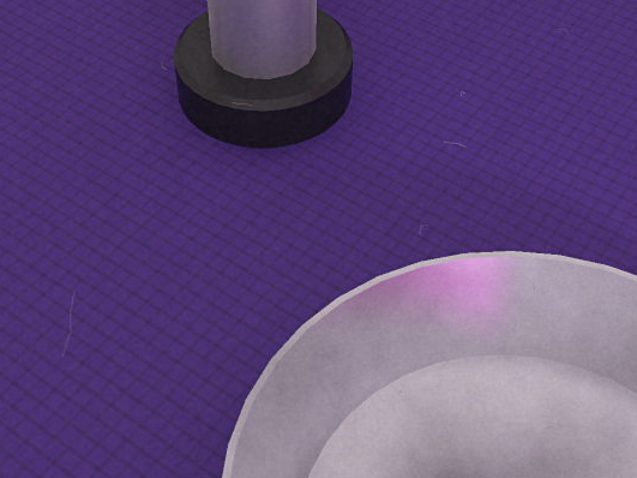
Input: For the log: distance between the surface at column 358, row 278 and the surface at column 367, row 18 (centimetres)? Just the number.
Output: 21.0
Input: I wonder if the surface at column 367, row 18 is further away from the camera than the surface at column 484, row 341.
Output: Yes
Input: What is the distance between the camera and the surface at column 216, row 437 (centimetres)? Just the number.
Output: 43.1
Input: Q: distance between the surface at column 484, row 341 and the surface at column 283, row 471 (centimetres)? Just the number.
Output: 11.3
